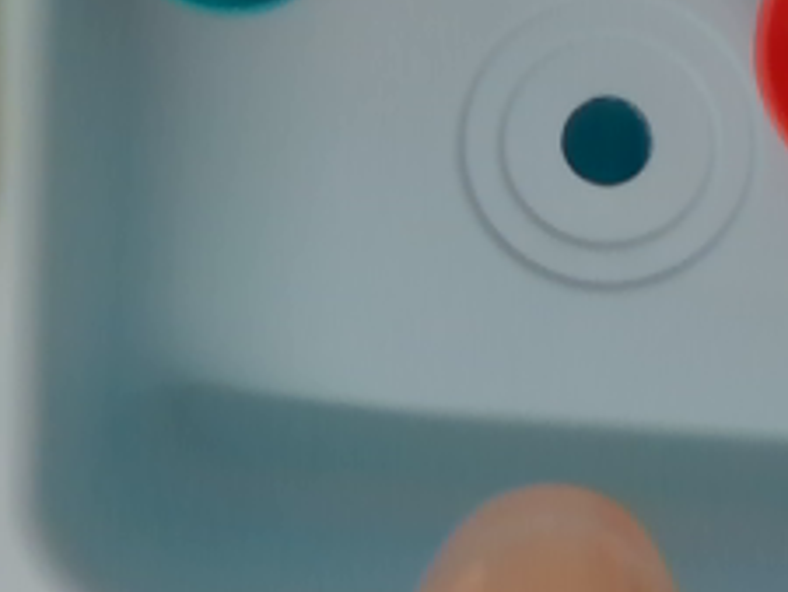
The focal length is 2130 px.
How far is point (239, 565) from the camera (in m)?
0.41
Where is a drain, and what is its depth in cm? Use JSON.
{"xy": [611, 113], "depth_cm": 42.4}
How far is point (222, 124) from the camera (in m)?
0.42
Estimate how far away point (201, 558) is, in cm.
40.7
